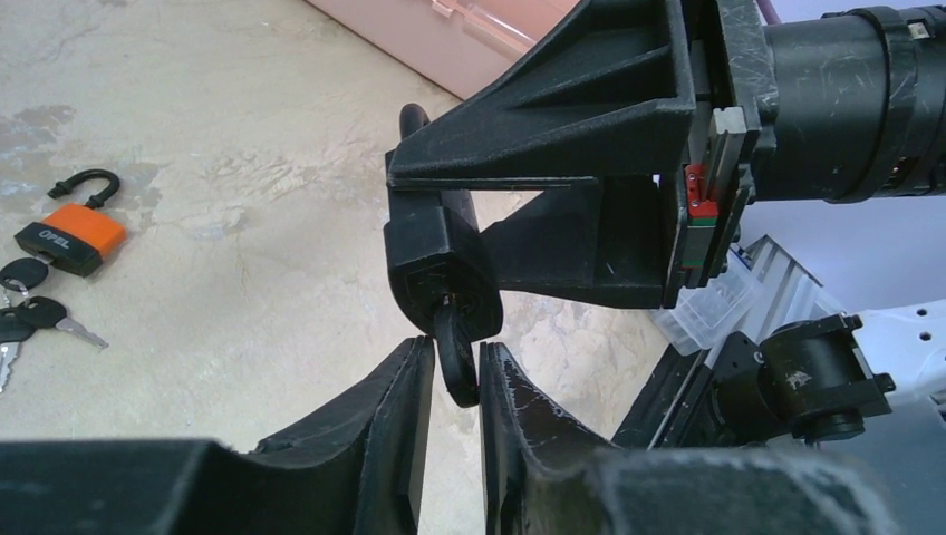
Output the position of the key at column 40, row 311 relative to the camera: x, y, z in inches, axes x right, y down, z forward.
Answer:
(-11.2, 1.1, 12.2)
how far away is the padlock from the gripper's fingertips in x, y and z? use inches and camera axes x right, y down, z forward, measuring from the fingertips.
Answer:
(-10.6, -1.9, 7.0)
